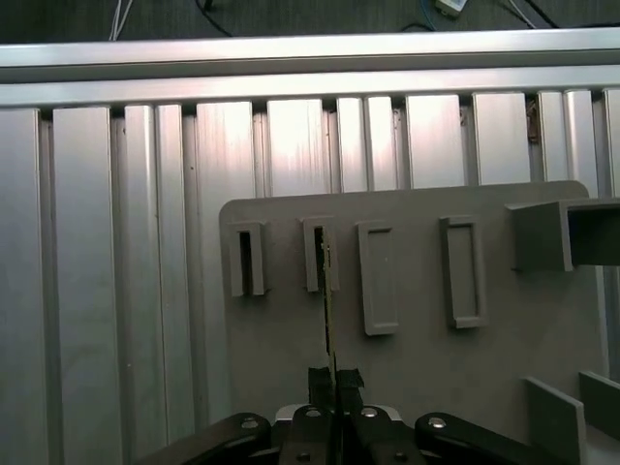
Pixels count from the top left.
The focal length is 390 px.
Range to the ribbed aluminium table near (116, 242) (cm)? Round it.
approx. 21 cm
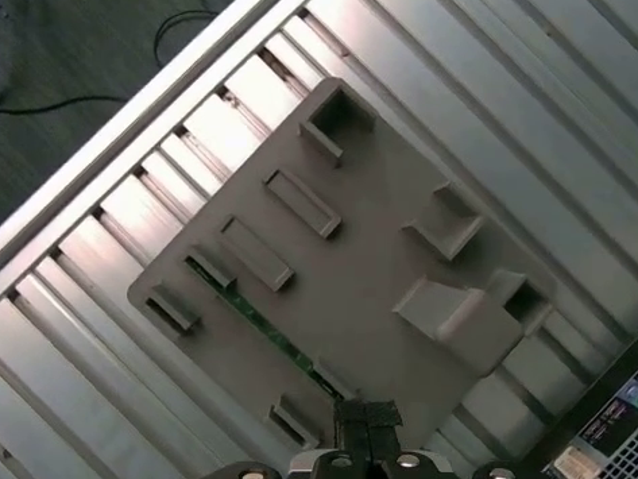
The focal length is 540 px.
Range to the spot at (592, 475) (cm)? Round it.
approx. 31 cm
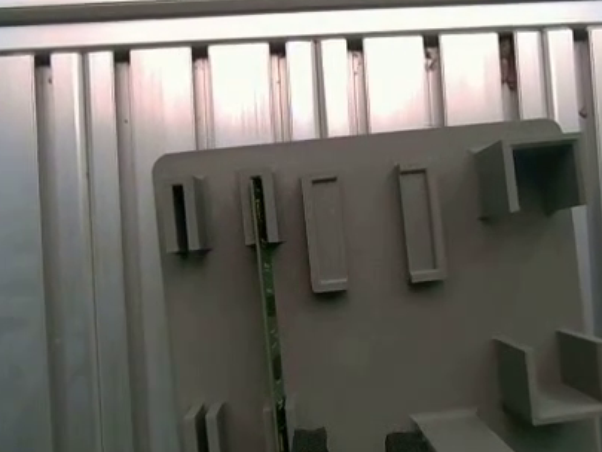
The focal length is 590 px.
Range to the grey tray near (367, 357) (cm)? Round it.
approx. 29 cm
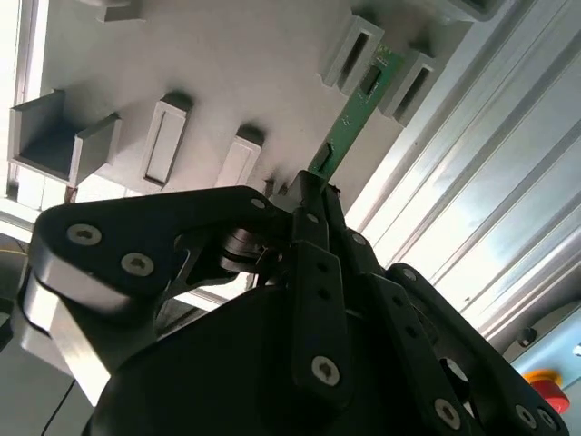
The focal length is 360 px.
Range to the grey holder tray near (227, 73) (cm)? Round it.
approx. 20 cm
